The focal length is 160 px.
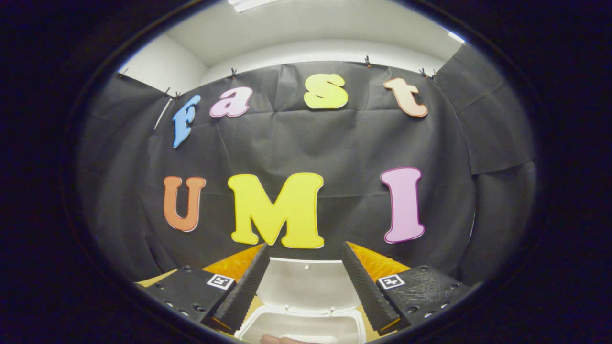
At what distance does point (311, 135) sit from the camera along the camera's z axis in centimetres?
52.9

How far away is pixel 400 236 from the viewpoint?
1.357 ft

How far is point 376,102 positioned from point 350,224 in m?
0.55

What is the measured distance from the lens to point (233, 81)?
0.63 metres

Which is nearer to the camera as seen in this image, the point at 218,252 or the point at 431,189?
the point at 431,189

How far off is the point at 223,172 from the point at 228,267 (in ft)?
1.73

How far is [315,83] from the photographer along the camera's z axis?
56.8 cm

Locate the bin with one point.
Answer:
(301,327)

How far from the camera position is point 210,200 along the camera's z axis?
1.685 feet

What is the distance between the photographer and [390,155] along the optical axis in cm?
48.3

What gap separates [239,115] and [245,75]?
352 millimetres

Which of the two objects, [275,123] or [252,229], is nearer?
[252,229]

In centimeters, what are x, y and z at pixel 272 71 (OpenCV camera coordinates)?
(-18.4, -63.4, 60.6)

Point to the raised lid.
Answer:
(306,281)

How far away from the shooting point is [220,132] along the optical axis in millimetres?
562

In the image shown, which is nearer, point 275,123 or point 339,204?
point 339,204

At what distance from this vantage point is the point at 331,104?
54.5 centimetres

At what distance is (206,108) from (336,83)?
0.67 m

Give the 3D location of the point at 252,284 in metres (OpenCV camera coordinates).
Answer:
(-0.041, 0.090, 0.080)
